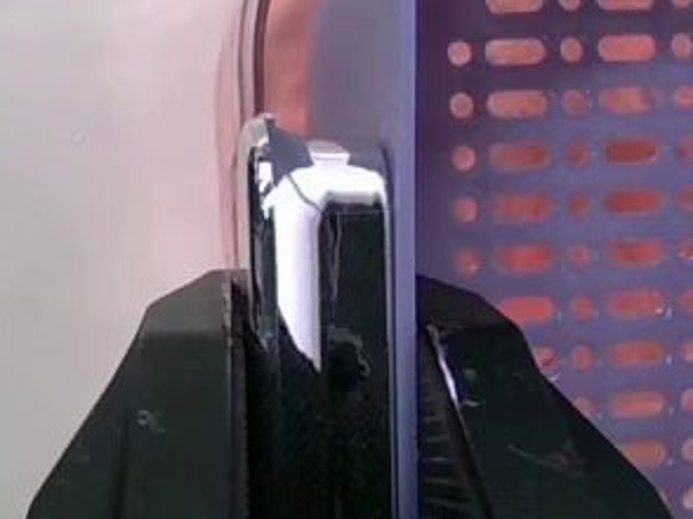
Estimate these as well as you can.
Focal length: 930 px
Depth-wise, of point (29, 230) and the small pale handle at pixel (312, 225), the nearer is the small pale handle at pixel (312, 225).
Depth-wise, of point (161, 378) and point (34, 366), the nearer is point (161, 378).
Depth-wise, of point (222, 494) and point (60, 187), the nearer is point (222, 494).
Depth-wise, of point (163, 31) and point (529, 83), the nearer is point (529, 83).
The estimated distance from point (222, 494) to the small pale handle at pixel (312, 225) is 0.8 inches.
